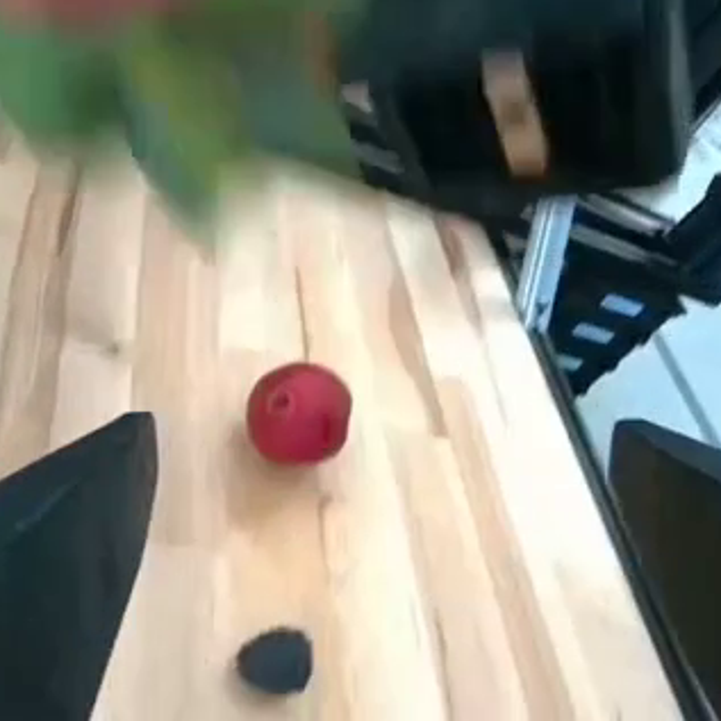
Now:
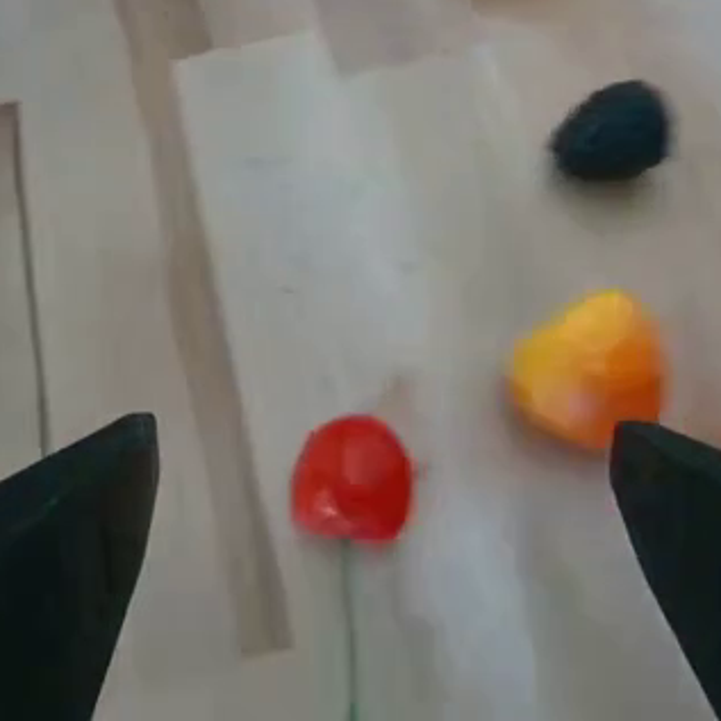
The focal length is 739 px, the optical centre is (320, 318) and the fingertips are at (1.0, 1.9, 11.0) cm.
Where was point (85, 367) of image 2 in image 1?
out of view
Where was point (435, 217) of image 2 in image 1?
[151, 678]
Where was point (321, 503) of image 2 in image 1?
out of view
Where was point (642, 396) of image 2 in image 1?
out of view
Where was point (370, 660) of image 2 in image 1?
out of view
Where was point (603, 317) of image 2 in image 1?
out of view
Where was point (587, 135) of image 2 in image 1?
[260, 664]
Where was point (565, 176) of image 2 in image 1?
[240, 676]
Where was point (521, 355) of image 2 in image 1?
out of view
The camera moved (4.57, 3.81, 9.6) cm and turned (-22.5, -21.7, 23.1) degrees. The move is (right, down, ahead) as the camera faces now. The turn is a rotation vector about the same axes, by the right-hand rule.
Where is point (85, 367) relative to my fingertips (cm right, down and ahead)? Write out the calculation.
Same point in image 1: out of view, so can't triangulate
Depth by eye ~ 17.0 cm
Right of the camera = (x - centre x) * depth / focal length = (85 - 320) * 17.0 / 739 = -5.4 cm
Down from the camera = (y - centre y) * depth / focal length = (367 - 318) * 17.0 / 739 = 1.1 cm
Offset = (right, down, depth) - fingertips = (-5.4, 1.1, 17.0) - (1.0, 1.9, 11.0) = (-6.4, -0.8, 6.0) cm
Between the fingers? no
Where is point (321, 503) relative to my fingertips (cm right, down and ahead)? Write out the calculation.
Same point in image 1: out of view, so can't triangulate
Depth by eye ~ 13.9 cm
Right of the camera = (x - centre x) * depth / focal length = (321 - 320) * 13.9 / 739 = 0.0 cm
Down from the camera = (y - centre y) * depth / focal length = (503 - 318) * 13.9 / 739 = 3.5 cm
Offset = (right, down, depth) - fingertips = (0.0, 3.5, 13.9) - (1.0, 1.9, 11.0) = (-1.0, 1.6, 2.9) cm
Between the fingers? no
